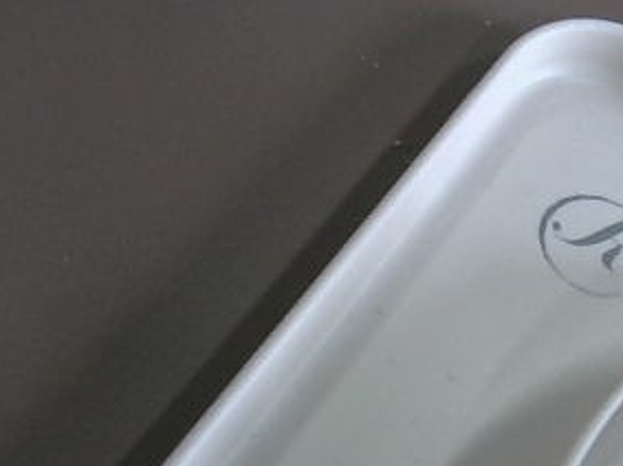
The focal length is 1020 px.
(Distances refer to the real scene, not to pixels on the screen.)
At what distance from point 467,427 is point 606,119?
0.286 ft

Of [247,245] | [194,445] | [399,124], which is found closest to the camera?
[194,445]

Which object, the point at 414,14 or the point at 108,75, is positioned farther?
the point at 414,14

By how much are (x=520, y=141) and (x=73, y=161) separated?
0.317 ft

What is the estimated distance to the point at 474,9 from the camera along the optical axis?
244 mm

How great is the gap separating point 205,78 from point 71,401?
0.238 feet

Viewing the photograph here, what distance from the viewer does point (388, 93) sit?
0.747 ft

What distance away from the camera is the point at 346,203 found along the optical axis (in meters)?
0.214

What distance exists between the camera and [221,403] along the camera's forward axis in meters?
0.178

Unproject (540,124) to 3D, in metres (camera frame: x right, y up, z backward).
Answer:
(0.053, 0.025, -0.234)

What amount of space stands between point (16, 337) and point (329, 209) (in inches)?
2.57

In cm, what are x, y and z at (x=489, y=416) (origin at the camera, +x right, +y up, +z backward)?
(3.6, -3.7, -20.2)

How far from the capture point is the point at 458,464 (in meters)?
0.196

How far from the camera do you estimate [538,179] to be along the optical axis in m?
0.228

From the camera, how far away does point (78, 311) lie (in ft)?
0.622

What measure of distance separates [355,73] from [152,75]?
0.044m

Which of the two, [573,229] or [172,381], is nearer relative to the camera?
[172,381]

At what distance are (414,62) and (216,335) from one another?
8.1 centimetres

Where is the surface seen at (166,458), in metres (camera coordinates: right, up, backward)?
(-0.026, -0.040, -0.183)

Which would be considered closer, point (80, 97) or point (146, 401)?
point (146, 401)

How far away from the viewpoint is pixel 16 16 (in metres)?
0.210

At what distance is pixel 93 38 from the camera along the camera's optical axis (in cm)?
21.3

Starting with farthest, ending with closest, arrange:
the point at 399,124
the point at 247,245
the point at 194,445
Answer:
the point at 399,124 → the point at 247,245 → the point at 194,445
